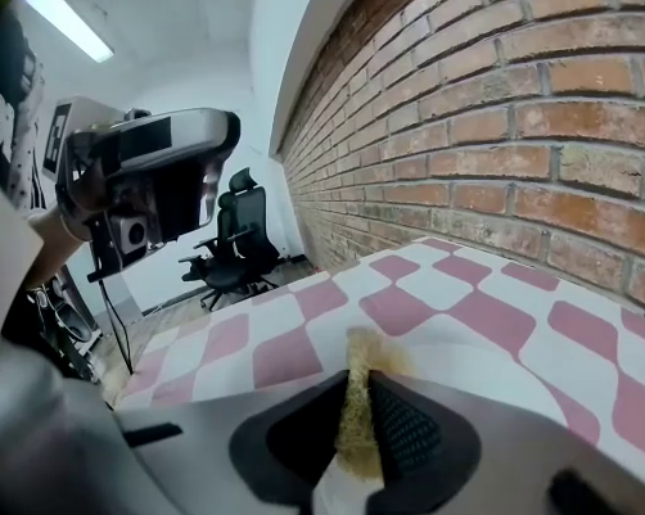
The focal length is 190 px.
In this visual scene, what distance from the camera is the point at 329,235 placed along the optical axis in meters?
1.264

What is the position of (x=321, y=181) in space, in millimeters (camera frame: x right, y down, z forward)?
(-12, -434, 1090)

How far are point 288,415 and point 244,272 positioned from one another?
162.1cm

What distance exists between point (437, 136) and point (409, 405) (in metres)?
0.438

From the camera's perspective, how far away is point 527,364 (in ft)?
0.282

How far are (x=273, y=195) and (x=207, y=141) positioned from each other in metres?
2.613

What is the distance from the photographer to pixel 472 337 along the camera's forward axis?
0.443ft

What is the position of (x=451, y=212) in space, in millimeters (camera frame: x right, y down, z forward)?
(257, -99, 335)

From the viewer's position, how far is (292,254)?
278.4 cm

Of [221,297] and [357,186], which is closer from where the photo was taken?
[357,186]

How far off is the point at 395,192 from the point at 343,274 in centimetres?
31.8

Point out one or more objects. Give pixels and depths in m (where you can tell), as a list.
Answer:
- plate (485, 365): 0.100 m
- office chair (235, 252)
- brick wall (562, 116)

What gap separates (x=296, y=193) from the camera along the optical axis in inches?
79.65

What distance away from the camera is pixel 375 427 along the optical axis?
0.266ft

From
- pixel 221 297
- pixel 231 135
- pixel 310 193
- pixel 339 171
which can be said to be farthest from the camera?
pixel 221 297

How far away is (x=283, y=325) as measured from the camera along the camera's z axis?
0.236 meters

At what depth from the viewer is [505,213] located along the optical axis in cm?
22.3

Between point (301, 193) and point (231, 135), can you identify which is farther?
point (301, 193)
